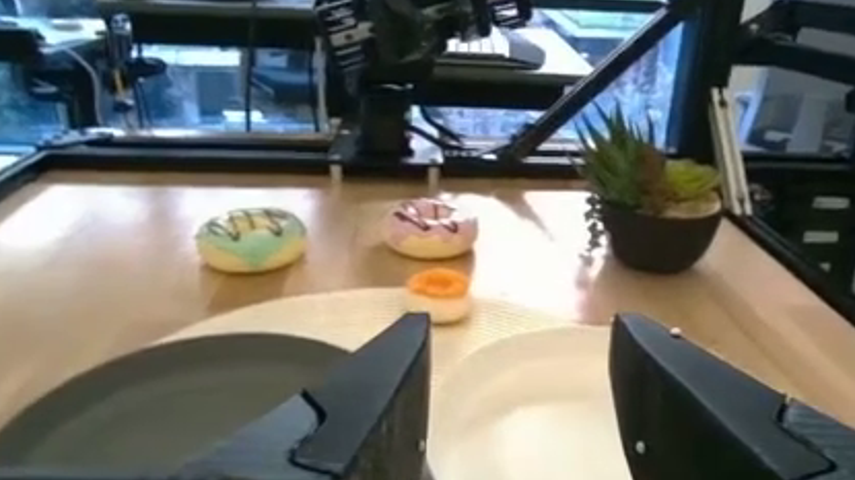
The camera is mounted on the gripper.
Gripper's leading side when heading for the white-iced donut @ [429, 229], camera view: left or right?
Left.
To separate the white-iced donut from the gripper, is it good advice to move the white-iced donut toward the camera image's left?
Yes.
